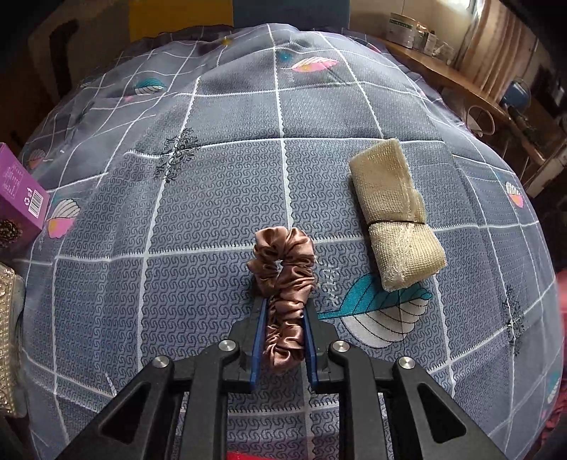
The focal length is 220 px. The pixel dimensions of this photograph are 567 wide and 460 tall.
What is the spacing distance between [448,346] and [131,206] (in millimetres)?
275

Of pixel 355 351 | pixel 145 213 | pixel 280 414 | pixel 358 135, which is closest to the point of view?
pixel 355 351

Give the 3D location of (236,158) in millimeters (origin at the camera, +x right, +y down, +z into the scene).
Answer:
(-39, -76, 174)

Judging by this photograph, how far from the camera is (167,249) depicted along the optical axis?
0.14m

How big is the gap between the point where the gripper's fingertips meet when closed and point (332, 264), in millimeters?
41

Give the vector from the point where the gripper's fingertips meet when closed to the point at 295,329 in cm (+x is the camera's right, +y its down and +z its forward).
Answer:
(0.5, 0.3, -3.0)

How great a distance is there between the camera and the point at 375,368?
0.223 ft

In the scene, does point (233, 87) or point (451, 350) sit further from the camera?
point (233, 87)

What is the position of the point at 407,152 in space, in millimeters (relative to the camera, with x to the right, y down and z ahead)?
(130, -99, 184)

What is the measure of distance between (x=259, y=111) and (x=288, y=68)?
0.381 feet

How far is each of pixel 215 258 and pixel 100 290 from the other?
10.2 centimetres

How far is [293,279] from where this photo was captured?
0.11m

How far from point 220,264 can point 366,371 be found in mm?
106

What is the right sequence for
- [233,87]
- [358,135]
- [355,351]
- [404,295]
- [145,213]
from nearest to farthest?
[355,351] < [404,295] < [145,213] < [358,135] < [233,87]

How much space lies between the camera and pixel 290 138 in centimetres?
18.5

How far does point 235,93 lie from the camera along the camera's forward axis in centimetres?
21.8

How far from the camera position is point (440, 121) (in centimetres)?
25.4

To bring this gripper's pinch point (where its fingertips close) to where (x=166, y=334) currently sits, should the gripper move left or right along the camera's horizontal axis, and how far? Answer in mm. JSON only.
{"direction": "left", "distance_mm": 74}

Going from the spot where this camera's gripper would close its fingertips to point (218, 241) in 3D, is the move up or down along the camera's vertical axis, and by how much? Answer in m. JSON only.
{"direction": "up", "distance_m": 0.040}

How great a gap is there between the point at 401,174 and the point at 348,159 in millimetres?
60

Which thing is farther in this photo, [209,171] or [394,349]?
[209,171]

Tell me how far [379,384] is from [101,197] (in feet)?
0.80

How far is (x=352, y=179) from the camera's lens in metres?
0.17

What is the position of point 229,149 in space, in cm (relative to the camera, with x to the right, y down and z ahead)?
(-4.7, -8.8, 17.8)

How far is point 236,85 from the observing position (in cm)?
22.1

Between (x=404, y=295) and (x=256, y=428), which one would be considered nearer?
(x=256, y=428)

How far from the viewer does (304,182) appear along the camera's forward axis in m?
0.17
